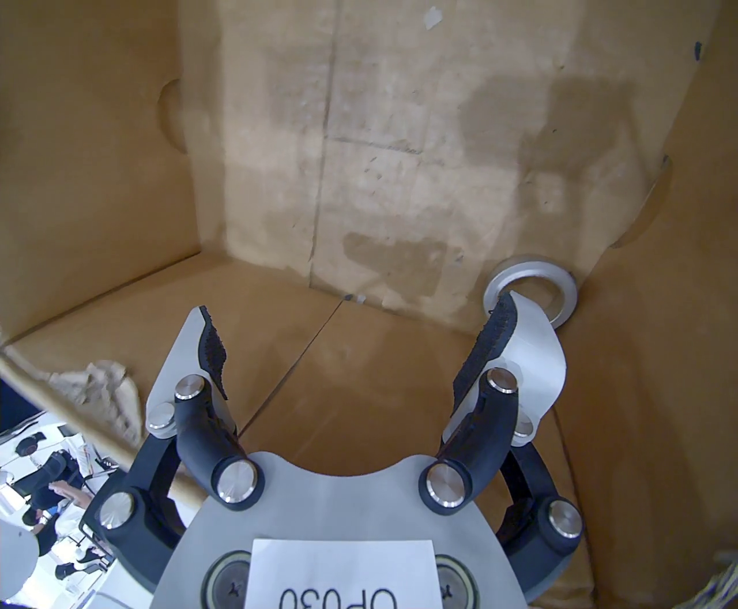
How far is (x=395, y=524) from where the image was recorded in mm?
66

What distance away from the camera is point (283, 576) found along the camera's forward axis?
0.06 metres

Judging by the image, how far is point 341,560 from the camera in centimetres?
6.1

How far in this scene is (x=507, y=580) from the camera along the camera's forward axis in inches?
2.33

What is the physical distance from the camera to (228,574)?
0.06m

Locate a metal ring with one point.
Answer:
[531,284]
